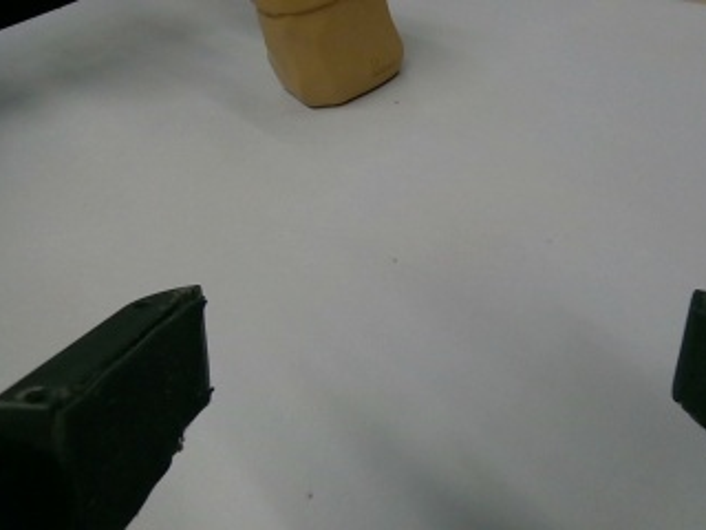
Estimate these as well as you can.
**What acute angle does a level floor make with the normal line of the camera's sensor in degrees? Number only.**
47

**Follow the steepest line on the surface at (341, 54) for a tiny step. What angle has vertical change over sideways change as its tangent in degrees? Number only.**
88

